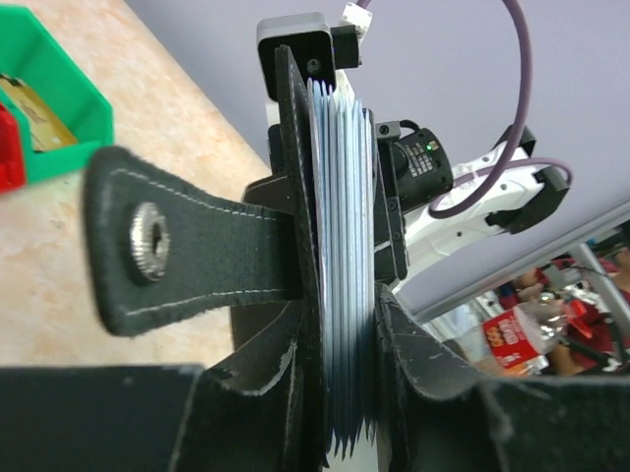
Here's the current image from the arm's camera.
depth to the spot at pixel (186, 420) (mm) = 41
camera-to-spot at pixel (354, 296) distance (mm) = 115
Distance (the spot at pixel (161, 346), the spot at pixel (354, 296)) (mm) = 436
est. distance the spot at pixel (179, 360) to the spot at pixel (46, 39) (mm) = 398
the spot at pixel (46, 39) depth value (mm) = 505
